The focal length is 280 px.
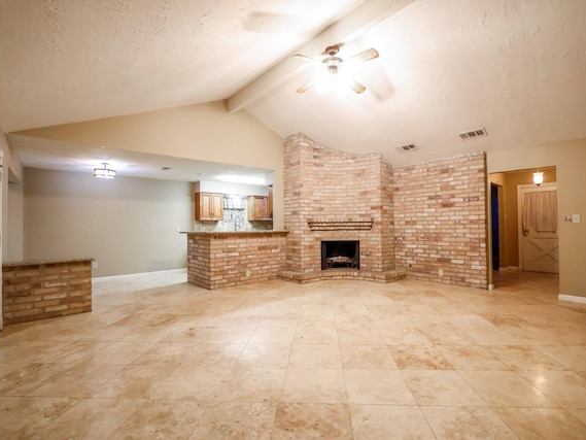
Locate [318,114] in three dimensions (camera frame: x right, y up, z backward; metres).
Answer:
(0.50, 1.96, -5.16)

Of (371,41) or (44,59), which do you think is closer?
(44,59)

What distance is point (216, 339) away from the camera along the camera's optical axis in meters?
2.85

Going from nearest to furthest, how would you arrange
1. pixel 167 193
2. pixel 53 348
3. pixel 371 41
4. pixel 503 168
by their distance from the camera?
pixel 53 348
pixel 371 41
pixel 503 168
pixel 167 193

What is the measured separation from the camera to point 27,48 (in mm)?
2134

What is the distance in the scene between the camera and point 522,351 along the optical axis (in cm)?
240

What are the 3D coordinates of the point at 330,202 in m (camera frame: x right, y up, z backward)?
(0.85, 0.39, -6.17)

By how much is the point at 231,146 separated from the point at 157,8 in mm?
3447

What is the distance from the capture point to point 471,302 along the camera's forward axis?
3970 millimetres

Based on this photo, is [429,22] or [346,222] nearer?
[429,22]

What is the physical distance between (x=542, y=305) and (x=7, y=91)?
6.75 m

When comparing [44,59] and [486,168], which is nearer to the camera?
[44,59]

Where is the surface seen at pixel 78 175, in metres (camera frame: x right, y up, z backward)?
(-4.77, 0.99, -6.43)

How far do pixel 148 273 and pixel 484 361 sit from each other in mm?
7238

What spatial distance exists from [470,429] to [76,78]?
4.18 meters

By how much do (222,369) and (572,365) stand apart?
2820 mm

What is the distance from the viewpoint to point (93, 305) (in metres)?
4.32

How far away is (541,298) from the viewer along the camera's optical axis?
4.17m

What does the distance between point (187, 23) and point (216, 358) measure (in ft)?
9.50

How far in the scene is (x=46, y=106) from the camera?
128 inches

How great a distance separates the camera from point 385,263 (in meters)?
5.82

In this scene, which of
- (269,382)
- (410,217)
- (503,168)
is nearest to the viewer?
(269,382)

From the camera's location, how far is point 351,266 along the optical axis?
628 cm
